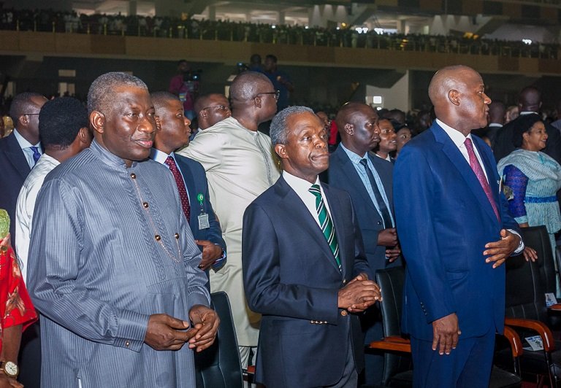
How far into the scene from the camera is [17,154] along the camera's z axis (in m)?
4.07

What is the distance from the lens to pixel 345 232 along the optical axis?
2883 mm

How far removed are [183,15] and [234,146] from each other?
21.2 m

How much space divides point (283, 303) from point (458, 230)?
858 millimetres

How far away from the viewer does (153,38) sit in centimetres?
2098

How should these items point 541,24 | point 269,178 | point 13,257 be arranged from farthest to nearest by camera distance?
point 541,24 → point 269,178 → point 13,257

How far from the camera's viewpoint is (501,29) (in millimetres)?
33656

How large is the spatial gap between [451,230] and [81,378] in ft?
5.25

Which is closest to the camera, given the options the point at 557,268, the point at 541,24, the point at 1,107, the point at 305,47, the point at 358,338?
the point at 358,338

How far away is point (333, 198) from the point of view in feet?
9.57

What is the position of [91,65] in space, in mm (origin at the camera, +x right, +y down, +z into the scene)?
(-5480, -3742, 21766)

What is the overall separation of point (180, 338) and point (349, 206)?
3.25ft

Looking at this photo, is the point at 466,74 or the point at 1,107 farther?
the point at 1,107

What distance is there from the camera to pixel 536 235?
434cm

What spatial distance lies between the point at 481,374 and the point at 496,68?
25737mm

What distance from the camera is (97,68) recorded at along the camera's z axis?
21781mm

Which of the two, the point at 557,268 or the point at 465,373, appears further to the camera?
the point at 557,268

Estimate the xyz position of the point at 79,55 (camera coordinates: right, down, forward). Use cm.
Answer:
(-536, -370, 2003)

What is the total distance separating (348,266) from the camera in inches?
113

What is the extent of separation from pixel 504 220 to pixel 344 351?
1.12 meters

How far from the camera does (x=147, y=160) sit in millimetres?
2518

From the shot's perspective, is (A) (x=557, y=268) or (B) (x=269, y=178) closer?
(B) (x=269, y=178)

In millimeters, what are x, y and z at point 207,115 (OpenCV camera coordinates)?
(-528, -571, 5449)
